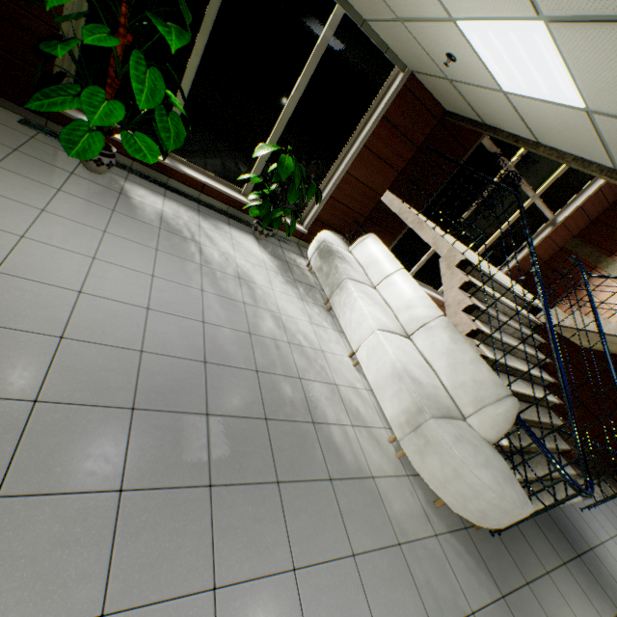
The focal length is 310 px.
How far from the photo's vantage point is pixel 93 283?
2.59 m

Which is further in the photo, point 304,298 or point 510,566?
point 304,298

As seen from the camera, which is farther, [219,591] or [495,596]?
[495,596]

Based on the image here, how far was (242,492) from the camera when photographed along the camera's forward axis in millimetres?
2027

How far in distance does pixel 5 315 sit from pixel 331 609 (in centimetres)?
273

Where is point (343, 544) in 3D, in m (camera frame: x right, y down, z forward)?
(0.25, 1.65, 2.15)

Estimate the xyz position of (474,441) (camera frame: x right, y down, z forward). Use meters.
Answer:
(1.59, 1.27, 2.95)

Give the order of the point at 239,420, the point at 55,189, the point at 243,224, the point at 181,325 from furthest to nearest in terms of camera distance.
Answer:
the point at 243,224 > the point at 55,189 > the point at 181,325 > the point at 239,420

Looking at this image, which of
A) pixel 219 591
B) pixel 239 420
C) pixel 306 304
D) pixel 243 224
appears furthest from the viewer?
pixel 243 224

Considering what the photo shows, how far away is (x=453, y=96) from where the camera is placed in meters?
4.45

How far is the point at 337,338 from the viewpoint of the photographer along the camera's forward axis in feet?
14.0

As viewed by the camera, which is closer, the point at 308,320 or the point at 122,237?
the point at 122,237

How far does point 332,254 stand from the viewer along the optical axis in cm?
495

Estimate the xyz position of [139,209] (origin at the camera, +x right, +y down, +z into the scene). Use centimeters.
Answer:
(-210, -123, 383)

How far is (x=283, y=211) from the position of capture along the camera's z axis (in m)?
4.70

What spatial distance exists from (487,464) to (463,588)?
96 cm

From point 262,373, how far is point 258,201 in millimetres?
3220

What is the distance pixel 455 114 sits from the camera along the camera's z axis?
509 centimetres

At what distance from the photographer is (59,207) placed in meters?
3.04

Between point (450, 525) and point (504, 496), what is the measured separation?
0.59m

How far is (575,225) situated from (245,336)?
373 inches

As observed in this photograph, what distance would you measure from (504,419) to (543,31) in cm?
318

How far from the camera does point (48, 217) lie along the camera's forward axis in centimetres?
286
